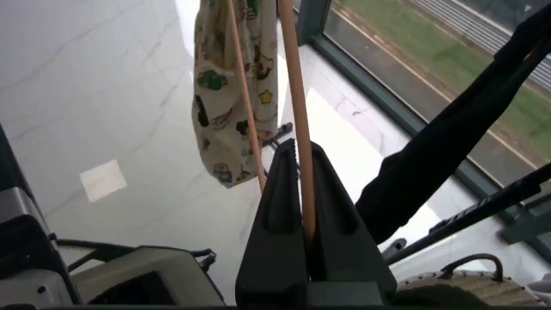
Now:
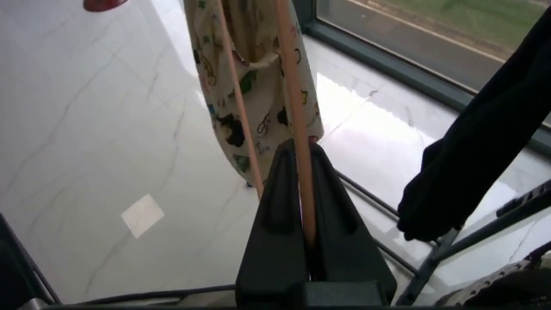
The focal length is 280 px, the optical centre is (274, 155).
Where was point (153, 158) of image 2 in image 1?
[136, 119]
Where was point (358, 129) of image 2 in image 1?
[335, 142]
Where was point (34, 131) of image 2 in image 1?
[18, 61]
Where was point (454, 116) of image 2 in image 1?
hidden
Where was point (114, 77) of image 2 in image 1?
[116, 34]
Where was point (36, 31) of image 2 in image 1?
out of view
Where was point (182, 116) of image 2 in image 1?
[174, 88]
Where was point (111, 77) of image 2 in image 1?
[113, 33]
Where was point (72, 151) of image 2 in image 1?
[54, 92]
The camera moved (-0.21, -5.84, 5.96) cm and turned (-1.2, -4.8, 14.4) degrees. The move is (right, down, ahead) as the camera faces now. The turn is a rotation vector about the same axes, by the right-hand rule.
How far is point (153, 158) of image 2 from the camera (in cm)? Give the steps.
Match in image 1: (136, 119)
Lens distortion: small
With the camera's turn undone = (136, 119) rotated by (1.2, 4.8, -14.4) degrees = (159, 146)
Shift in y = 146 - 158 = -12 px
Pixels from centre = 146 - 155 = -9 px
Depth = (focal length * move down - pixels from centre * move ahead) / shift = (280 * (-5.84) - (-9) * 5.96) / (-12) = (-1635.2 - (-53.64)) / (-12) = -1581.56 / (-12) = 131.8 cm
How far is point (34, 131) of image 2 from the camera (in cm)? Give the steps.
Match in image 1: (18, 61)
Lens distortion: small
With the camera's turn undone = (18, 61) rotated by (1.2, 4.8, -14.4) degrees = (42, 121)
Shift in y = 121 - 131 = -10 px
Pixels from centre = 121 - 155 = -34 px
Depth = (focal length * move down - pixels from centre * move ahead) / shift = (280 * (-5.84) - (-34) * 5.96) / (-10) = (-1635.2 - (-202.64)) / (-10) = -1432.56 / (-10) = 143.3 cm
